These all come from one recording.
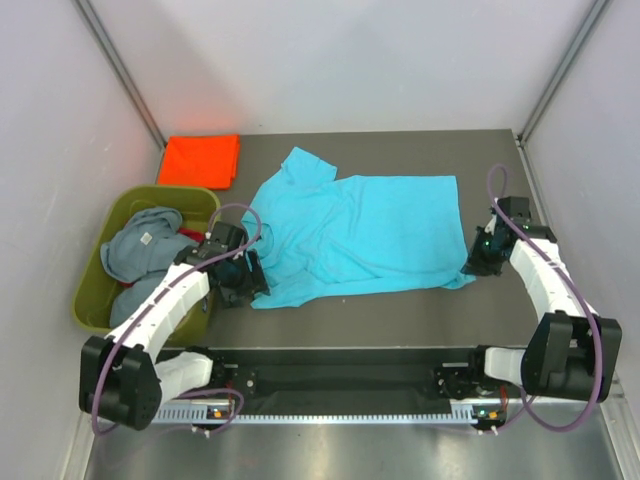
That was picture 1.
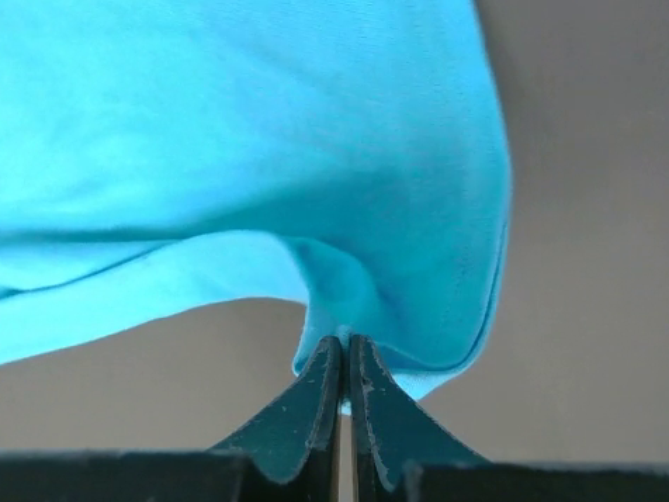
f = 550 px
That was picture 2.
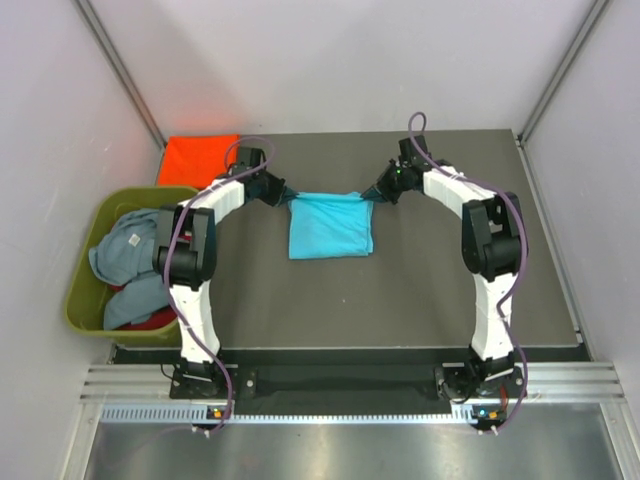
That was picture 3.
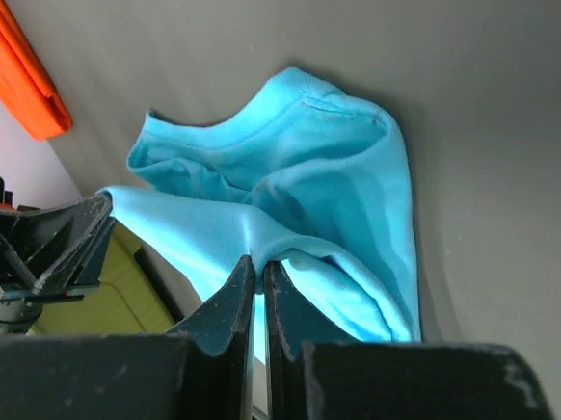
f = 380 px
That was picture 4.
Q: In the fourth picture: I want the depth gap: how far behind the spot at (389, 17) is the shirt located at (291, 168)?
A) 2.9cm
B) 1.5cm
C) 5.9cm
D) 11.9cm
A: C
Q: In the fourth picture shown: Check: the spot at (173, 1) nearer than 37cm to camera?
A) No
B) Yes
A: B
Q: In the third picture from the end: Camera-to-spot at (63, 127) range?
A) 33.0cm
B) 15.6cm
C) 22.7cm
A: C
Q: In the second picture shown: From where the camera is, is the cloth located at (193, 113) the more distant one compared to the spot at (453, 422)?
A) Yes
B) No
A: B
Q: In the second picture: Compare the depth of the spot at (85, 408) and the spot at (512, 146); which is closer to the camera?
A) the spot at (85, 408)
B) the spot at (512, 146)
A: B
